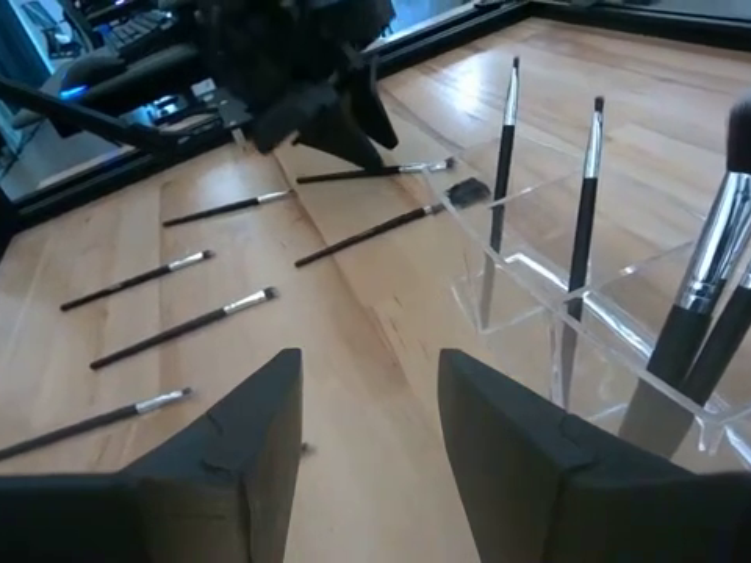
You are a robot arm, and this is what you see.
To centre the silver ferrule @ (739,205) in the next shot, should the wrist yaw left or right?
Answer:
right
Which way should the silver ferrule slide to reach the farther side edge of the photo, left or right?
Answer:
left
